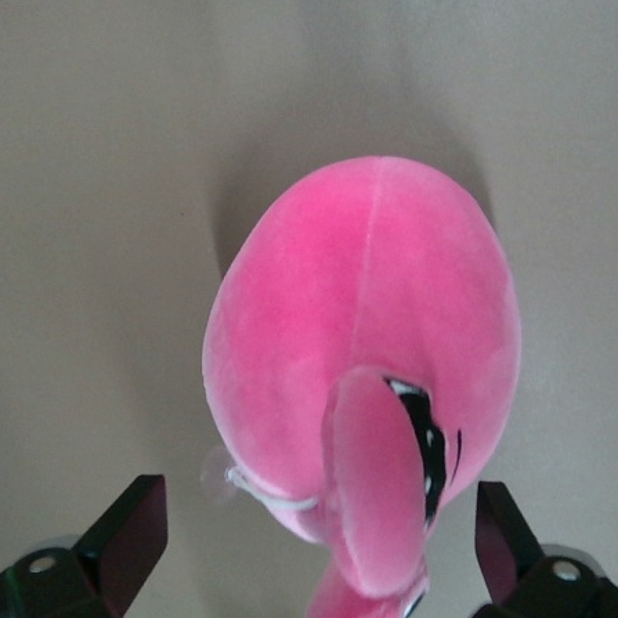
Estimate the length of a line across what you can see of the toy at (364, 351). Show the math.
True size: about 15.8 cm
Endpoints: (280, 522), (450, 180)
Size in pixels = sqrt((450 - 280)^2 + (522 - 180)^2) = 382 px
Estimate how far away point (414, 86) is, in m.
0.266
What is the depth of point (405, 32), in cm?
25.7
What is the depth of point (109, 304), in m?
0.340
